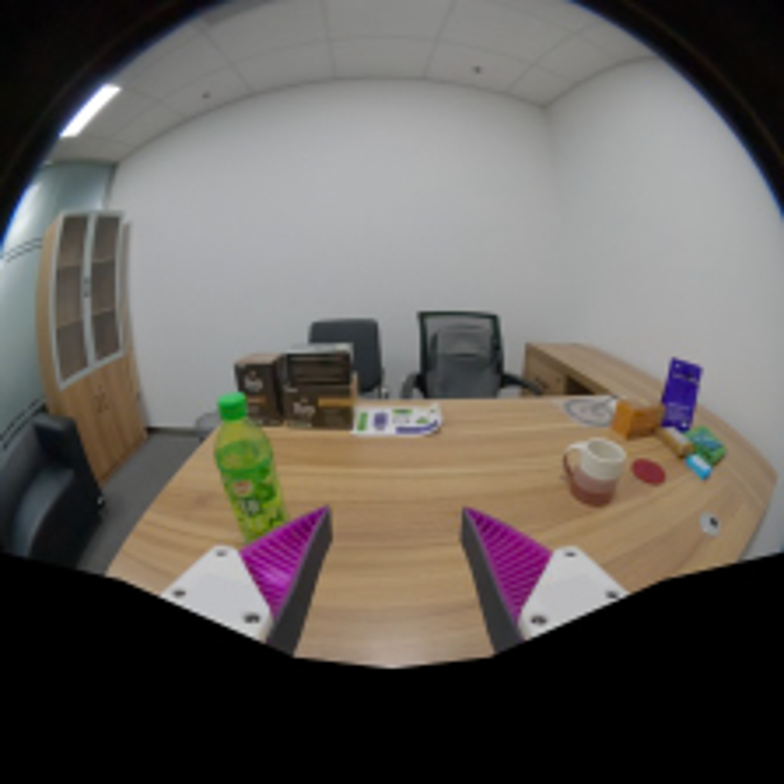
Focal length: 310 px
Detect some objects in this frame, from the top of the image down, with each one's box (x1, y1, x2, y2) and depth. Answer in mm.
- black office chair: [402, 312, 542, 399], 1331 mm
- black office chair: [308, 318, 388, 399], 1548 mm
- wooden cabinet: [522, 343, 606, 396], 1317 mm
- dark brown box: [287, 343, 354, 388], 587 mm
- dark brown box: [234, 354, 284, 427], 602 mm
- dark brown box: [284, 371, 357, 430], 614 mm
- green plastic bottle: [214, 392, 287, 542], 264 mm
- orange box: [612, 399, 665, 438], 520 mm
- white and brown mug: [564, 438, 626, 508], 359 mm

